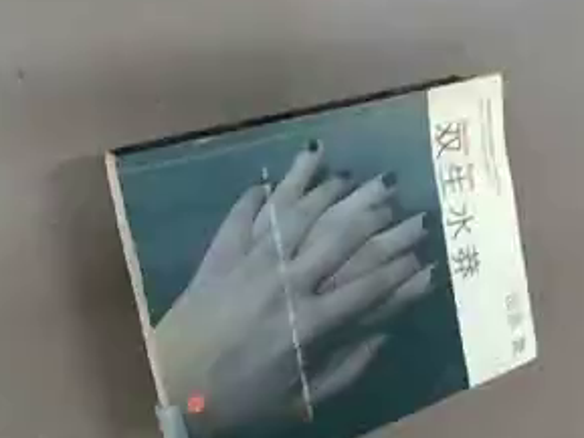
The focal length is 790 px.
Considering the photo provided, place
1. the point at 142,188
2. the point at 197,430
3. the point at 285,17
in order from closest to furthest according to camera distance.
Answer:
the point at 142,188 < the point at 197,430 < the point at 285,17

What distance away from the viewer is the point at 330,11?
0.383 m

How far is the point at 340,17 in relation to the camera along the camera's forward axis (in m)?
0.386

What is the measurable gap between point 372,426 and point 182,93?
0.620 feet

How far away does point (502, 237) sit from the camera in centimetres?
42.4

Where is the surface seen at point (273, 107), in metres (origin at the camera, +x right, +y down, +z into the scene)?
(-0.008, -0.054, 0.382)

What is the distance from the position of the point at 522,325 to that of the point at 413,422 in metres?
0.082

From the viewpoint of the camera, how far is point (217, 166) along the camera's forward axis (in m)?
0.343

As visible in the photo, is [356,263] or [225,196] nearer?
[225,196]

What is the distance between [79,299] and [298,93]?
0.140m

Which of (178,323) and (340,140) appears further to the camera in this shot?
(340,140)

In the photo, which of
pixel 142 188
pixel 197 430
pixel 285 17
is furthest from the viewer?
pixel 285 17

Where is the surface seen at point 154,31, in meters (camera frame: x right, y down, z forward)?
(-0.060, -0.084, 0.352)

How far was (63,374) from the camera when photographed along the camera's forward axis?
361 mm

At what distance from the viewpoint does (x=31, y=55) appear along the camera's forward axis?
33.3cm

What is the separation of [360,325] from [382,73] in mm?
129

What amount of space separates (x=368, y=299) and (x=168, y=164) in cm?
12.4

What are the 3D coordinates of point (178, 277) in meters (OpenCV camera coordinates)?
(-0.048, 0.025, 0.340)

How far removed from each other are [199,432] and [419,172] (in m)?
0.165

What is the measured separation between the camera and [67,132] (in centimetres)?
34.5

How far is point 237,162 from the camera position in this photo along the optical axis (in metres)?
0.348

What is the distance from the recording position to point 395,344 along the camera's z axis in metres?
0.399

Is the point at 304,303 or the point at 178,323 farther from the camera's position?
the point at 304,303
